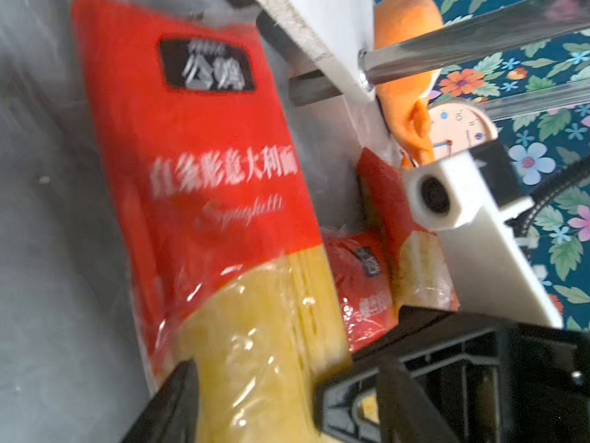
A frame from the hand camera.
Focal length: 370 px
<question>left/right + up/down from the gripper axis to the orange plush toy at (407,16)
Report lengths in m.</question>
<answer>You'd move 0.135 meters right and 0.044 meters up.</answer>
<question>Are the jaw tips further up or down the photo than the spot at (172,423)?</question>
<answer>The jaw tips are further up in the photo.</answer>
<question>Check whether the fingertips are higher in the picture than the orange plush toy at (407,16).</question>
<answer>No.</answer>
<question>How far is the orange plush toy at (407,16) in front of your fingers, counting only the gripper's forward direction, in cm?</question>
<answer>37.7 centimeters or so.</answer>
